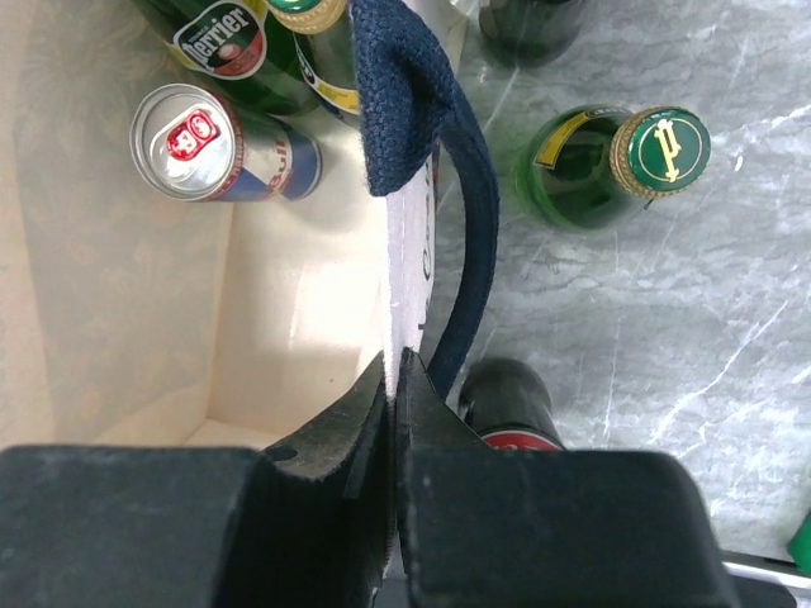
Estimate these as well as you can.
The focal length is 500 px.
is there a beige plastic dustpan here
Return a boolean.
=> False
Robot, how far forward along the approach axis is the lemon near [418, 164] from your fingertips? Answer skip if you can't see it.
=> skip
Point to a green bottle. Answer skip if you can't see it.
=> [622, 158]
